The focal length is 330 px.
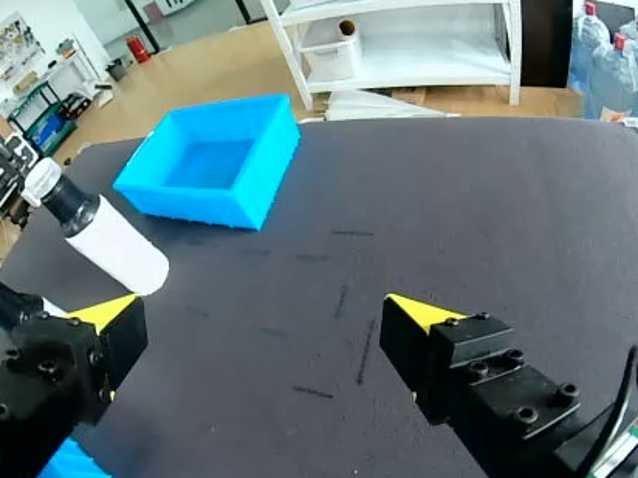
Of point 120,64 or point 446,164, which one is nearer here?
point 446,164

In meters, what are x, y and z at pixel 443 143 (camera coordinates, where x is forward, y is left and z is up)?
(0.366, -0.154, 0.110)

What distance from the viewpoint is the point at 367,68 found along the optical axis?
1518mm

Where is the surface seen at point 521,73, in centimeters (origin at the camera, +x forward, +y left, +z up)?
(125.6, -104.7, 76.0)

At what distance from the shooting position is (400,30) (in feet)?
5.215

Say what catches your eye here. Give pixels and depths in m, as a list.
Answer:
- bottle (102, 234): 0.279 m

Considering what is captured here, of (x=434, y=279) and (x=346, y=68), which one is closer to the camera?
(x=434, y=279)

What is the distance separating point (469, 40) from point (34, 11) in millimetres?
5183

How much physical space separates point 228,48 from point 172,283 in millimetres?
3249

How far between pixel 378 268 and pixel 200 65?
325.8 centimetres

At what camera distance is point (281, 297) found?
12.56 inches

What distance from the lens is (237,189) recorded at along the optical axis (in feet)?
1.056

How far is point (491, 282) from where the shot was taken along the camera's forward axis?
0.267 m

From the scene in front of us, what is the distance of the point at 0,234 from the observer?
2.253 metres

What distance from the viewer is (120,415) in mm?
274

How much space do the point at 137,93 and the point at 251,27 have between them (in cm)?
150.0

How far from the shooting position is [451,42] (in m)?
1.459
